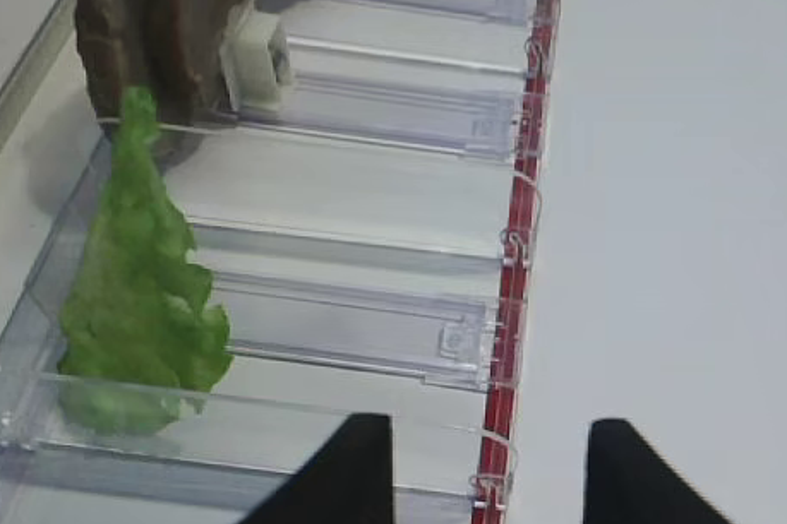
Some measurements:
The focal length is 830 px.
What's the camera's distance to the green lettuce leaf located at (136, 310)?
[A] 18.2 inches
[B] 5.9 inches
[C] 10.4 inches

C

